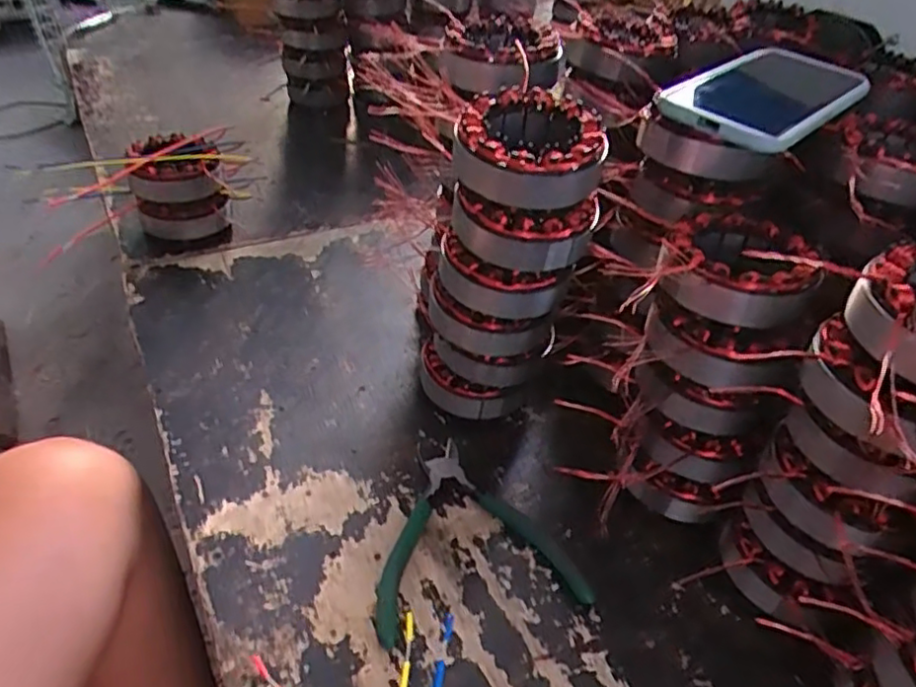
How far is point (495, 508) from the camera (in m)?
0.425
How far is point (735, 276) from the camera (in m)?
0.365
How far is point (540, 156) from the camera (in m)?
0.358
